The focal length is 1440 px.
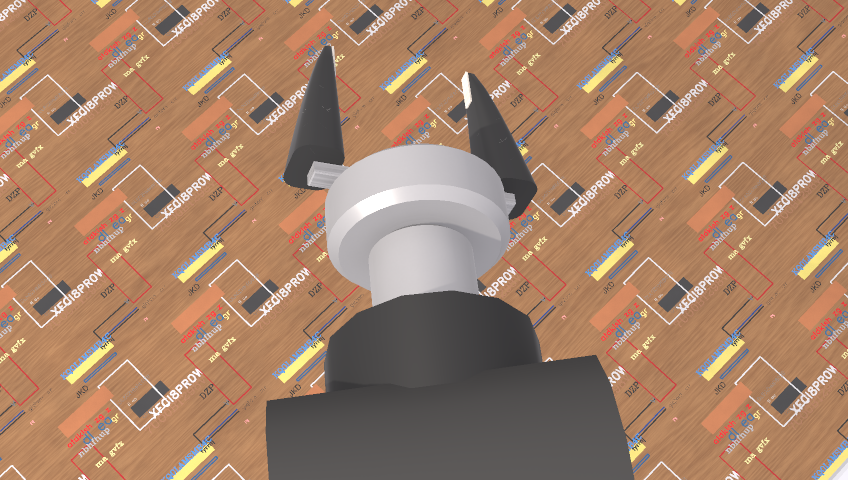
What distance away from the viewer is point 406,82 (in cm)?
167.8

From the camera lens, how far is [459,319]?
0.495m

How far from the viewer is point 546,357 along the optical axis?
61.64 inches

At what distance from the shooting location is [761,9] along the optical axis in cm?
171.1

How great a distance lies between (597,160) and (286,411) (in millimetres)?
1206

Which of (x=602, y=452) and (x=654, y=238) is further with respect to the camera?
(x=654, y=238)

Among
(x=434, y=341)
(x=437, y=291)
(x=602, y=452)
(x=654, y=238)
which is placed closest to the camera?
(x=602, y=452)

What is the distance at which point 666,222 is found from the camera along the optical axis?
5.312 feet

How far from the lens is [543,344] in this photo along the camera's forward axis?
1.571 metres

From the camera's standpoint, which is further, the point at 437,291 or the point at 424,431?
the point at 437,291

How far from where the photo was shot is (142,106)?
65.60 inches

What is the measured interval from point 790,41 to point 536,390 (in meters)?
1.322

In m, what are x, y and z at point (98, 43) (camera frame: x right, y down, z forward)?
(-0.382, -0.231, 1.694)

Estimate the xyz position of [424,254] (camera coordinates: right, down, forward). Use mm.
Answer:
(0, 5, 534)

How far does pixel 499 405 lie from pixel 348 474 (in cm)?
5.4

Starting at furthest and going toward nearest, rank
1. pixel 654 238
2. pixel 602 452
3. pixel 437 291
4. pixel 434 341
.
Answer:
1. pixel 654 238
2. pixel 437 291
3. pixel 434 341
4. pixel 602 452

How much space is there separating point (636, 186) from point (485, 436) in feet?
3.960

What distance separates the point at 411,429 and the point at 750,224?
1221 mm

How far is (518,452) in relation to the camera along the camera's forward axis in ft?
1.472

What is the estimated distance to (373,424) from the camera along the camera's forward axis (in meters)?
0.460

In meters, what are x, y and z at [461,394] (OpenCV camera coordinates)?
(0.012, 0.050, 0.470)

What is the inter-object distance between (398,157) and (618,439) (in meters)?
0.149

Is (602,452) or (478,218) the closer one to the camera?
(602,452)
